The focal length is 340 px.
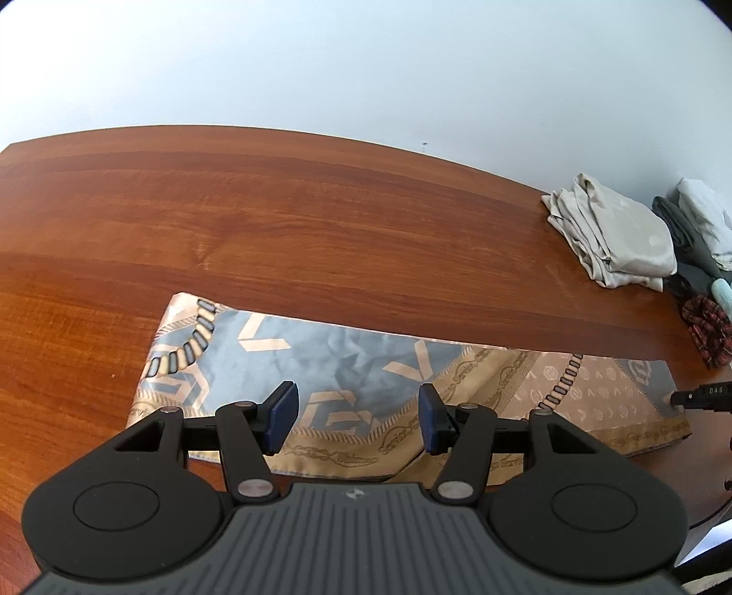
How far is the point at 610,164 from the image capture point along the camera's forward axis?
538 millimetres

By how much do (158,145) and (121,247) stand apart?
0.849 feet

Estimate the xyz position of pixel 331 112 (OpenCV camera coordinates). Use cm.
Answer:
(-4.8, -33.0, 50.7)

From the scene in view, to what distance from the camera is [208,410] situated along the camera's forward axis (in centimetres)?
22.0

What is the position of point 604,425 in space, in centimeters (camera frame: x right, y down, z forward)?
(26.1, 12.7, 27.5)

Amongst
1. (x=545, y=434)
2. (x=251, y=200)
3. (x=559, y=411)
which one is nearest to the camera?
(x=545, y=434)

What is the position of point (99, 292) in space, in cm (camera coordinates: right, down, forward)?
(-25.3, -1.3, 25.8)

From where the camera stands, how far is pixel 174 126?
0.489 m

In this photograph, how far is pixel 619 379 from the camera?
32.6 centimetres

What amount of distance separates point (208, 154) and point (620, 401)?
0.650 metres

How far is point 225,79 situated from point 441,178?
406 mm

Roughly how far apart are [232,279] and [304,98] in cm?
37.1

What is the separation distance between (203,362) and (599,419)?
1.266 ft

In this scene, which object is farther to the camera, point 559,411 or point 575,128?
point 575,128

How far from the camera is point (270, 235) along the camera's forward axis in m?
0.350

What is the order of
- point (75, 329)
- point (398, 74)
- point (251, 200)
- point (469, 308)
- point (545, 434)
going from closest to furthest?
point (545, 434), point (75, 329), point (469, 308), point (251, 200), point (398, 74)

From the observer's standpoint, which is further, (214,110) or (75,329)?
(214,110)

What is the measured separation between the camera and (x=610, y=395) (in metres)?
0.306

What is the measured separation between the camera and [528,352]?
1.047 ft

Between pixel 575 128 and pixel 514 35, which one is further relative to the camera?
pixel 575 128

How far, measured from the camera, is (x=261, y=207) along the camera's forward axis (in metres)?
0.377

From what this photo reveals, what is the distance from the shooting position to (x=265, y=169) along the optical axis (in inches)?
17.04

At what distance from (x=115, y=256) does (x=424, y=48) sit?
0.525 m
